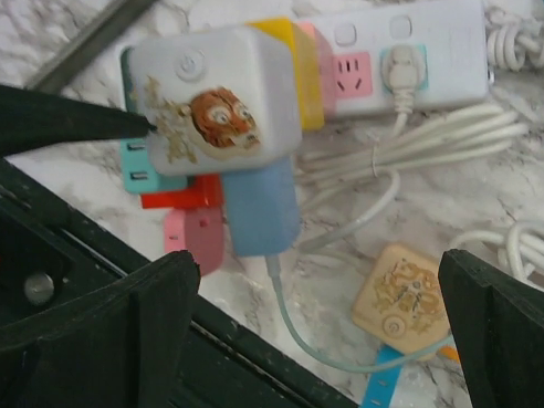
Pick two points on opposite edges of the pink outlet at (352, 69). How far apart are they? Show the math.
Actual size ~ 3.3 cm
Edge pixels: (351, 54), (355, 97)
Apparent size = sqrt((355 - 351)**2 + (97 - 54)**2) = 43 px
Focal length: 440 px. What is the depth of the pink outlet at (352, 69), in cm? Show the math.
Distance from the camera = focal length * actual size / apparent size = 440 * 3.3 / 43 = 33.8 cm
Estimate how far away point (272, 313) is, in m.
0.364
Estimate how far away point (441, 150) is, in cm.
28.2
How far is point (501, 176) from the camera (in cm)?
34.0
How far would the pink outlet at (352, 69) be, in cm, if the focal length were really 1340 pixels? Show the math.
Distance from the camera = focal length * actual size / apparent size = 1340 * 3.3 / 43 = 102.8 cm
